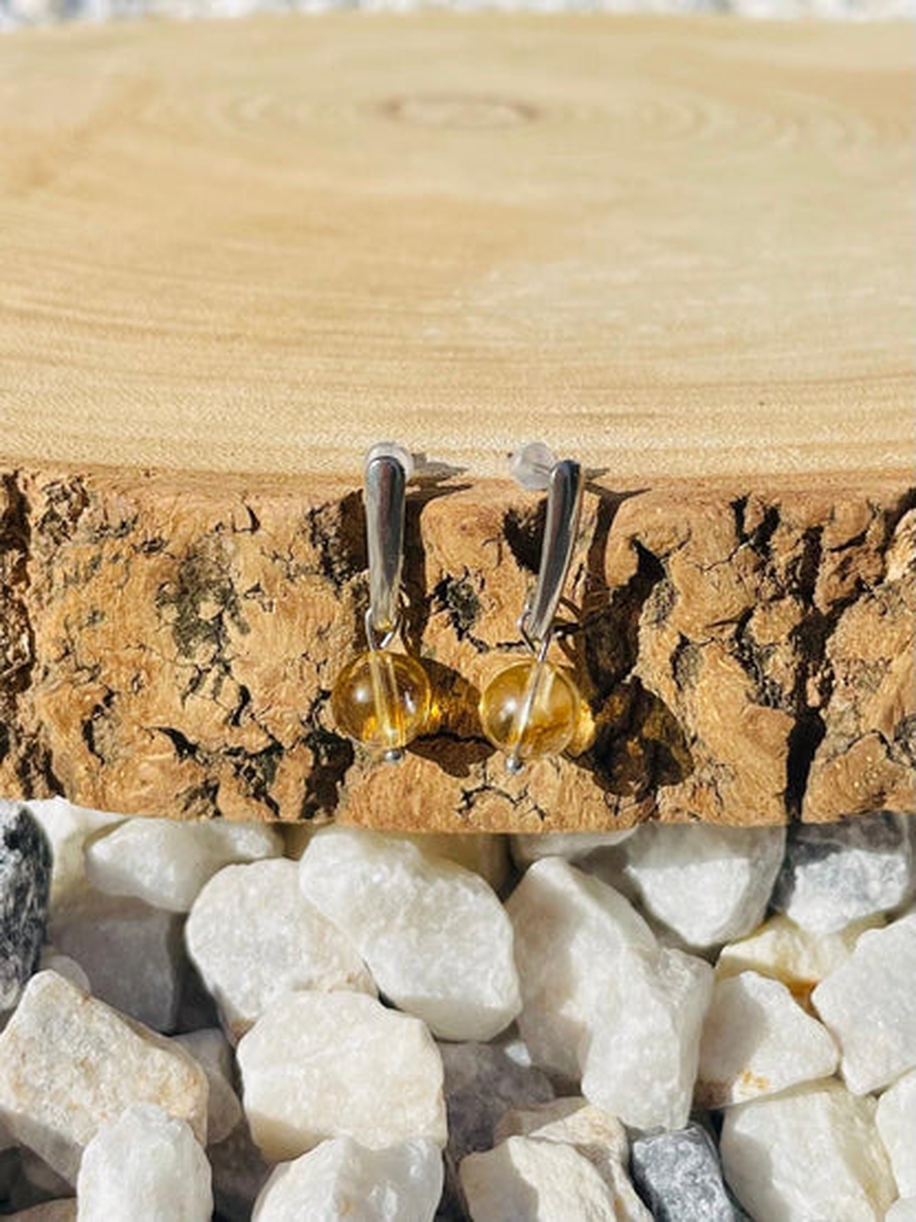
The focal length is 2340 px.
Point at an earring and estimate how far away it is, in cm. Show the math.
Location: (533, 681)
Edge pixels: (520, 769), (555, 461)
Size in pixels = sqrt((555 - 520)^2 + (769 - 461)^2) = 310 px
Actual size: about 3.0 cm
Depth = focal length * actual size / size in pixels = 2340 * 3.0 / 310 = 22.6 cm
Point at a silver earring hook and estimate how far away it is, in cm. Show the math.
Location: (386, 538)
Edge pixels: (382, 648), (388, 443)
Size in pixels = sqrt((388 - 382)^2 + (648 - 443)^2) = 205 px
Actual size: about 1.9 cm
Depth = focal length * actual size / size in pixels = 2340 * 1.9 / 205 = 21.7 cm
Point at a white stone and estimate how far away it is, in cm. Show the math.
Location: (419, 928)
Edge pixels: (318, 833), (511, 1020)
Size in pixels = sqrt((511 - 318)^2 + (1020 - 833)^2) = 269 px
Actual size: about 3.0 cm
Depth = focal length * actual size / size in pixels = 2340 * 3.0 / 269 = 26.1 cm
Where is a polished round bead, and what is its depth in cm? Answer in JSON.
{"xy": [382, 701], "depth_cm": 22.8}
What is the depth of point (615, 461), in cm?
23.6
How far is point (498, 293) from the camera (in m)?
0.28
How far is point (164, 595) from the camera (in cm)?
23.2
